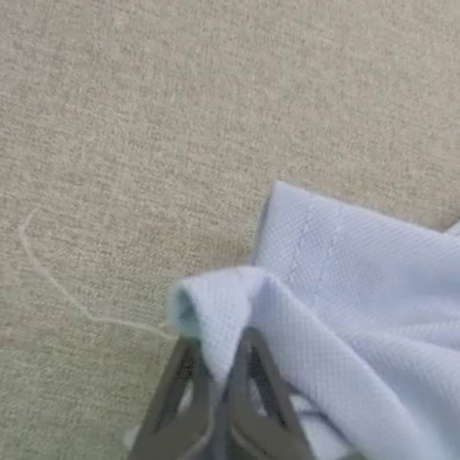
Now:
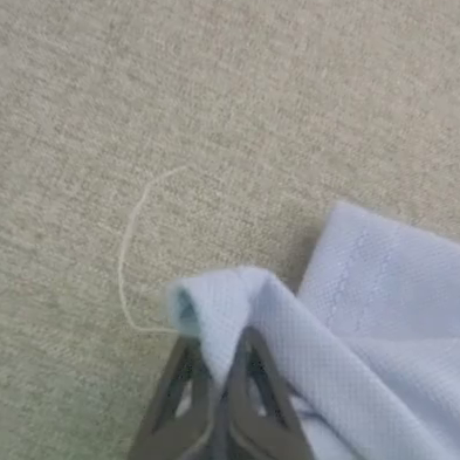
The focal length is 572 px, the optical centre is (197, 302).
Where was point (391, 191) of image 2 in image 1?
[246, 198]
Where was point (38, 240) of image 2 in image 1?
out of view
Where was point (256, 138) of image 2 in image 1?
[109, 170]
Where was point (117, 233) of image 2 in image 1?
out of view
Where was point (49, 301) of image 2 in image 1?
out of view
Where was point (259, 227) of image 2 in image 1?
[119, 253]
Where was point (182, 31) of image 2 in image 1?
[26, 79]
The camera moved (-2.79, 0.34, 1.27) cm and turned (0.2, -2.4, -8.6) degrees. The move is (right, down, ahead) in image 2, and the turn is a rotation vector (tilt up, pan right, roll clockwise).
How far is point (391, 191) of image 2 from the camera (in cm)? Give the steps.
Same point in image 1: (246, 198)
Lens distortion: small
Corrected for the turn = (246, 198) rotated by (-0.2, 2.4, 8.6) degrees = (285, 210)
Parallax in x = 285 − 391 = -106 px
Pixels from centre = 285 − 197 = 88 px
Depth = (focal length × move right − pixels from centre × move ahead) / parallax = (572 × (-2.79) − 88 × 1.27) / (-106) = (-1595.88 − 111.76) / (-106) = -1707.64 / (-106) = 16.1 cm
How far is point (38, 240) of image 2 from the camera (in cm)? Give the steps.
Same point in image 1: out of view, so can't triangulate
Depth ≈ 12.6 cm
